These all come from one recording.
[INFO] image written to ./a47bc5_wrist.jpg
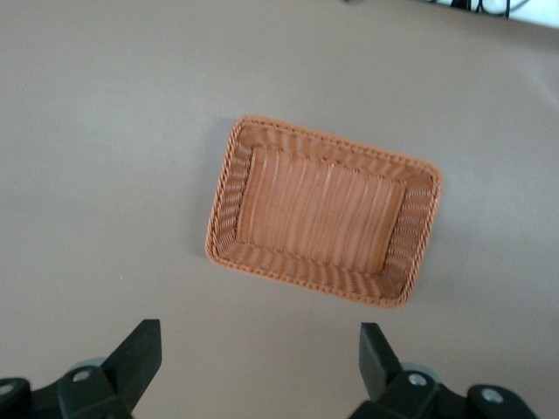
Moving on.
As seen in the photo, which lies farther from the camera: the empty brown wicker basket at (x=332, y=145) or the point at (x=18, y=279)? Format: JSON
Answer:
{"result": "point at (x=18, y=279)"}
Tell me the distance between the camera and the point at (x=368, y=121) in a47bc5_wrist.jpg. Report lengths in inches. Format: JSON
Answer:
{"result_in": 22.8}
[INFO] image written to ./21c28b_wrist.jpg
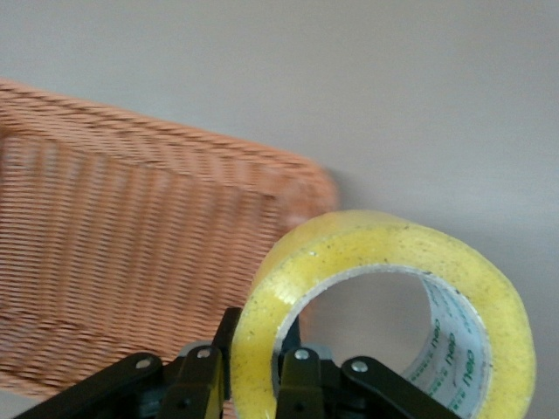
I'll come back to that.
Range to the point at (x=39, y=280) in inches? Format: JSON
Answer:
{"result_in": 12.8}
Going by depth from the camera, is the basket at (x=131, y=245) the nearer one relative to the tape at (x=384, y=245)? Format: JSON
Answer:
{"result": false}
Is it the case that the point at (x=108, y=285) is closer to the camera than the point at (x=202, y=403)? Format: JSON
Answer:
{"result": false}
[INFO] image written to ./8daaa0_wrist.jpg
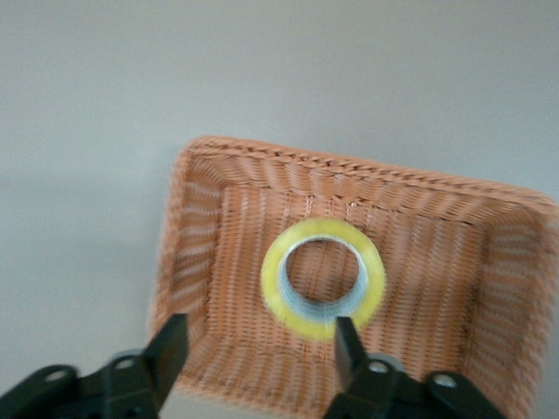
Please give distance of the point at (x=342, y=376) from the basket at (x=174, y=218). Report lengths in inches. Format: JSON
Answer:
{"result_in": 9.0}
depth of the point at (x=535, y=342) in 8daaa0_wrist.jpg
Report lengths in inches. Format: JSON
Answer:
{"result_in": 11.1}
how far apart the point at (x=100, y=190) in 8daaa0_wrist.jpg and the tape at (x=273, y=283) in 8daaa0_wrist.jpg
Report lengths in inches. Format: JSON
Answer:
{"result_in": 9.3}
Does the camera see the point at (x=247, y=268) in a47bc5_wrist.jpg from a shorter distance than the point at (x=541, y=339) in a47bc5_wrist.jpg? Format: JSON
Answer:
{"result": true}
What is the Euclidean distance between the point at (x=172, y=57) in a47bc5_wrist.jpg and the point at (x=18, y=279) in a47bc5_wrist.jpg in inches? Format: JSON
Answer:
{"result_in": 18.9}
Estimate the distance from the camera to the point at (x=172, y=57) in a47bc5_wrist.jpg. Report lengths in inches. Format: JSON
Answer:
{"result_in": 22.2}
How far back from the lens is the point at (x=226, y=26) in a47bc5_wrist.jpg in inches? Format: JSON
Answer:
{"result_in": 22.1}
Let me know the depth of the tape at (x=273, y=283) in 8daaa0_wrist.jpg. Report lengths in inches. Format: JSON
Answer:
{"result_in": 12.3}
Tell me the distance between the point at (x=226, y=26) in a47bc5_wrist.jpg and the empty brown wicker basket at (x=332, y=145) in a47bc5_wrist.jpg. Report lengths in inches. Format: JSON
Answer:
{"result_in": 10.6}
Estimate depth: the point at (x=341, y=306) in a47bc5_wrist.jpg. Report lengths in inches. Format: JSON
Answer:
{"result_in": 24.2}
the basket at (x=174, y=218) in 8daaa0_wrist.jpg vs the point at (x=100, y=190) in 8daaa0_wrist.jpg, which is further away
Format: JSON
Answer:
{"result": "point at (x=100, y=190) in 8daaa0_wrist.jpg"}
